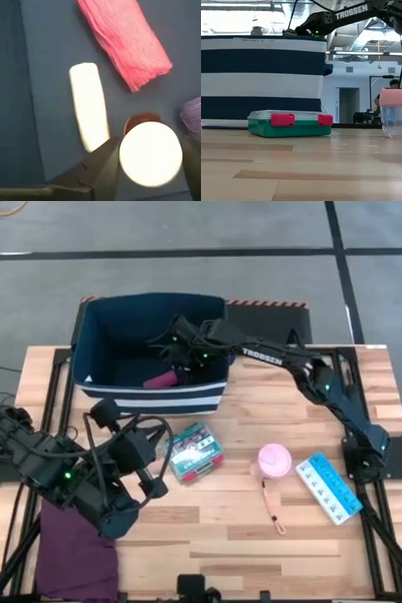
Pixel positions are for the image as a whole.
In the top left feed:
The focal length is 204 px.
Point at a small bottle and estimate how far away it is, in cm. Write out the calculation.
Pixel: (150, 152)
Edge pixels: (119, 149), (181, 149)
Apparent size = 181 − 119 = 62 px
Actual size ≈ 2.7 cm
Depth = focal length × actual size / apparent size = 204 × 2.7 / 62 = 8.9 cm
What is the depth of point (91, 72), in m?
0.178
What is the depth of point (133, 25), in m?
0.169
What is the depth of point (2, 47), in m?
0.162
